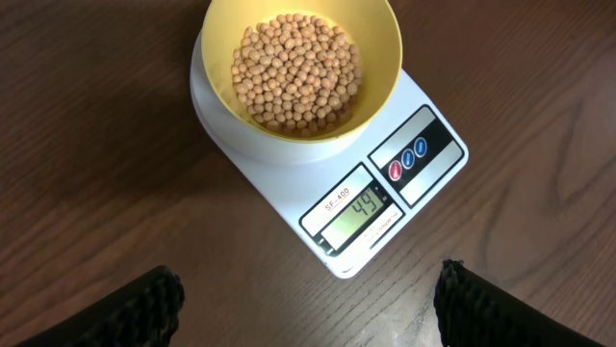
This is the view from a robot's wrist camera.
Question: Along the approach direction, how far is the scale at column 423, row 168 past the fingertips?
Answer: 158 mm

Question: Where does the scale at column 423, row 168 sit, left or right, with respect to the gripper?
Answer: right

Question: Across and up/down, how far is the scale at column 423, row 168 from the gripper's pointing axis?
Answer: right 92 mm, down 35 mm

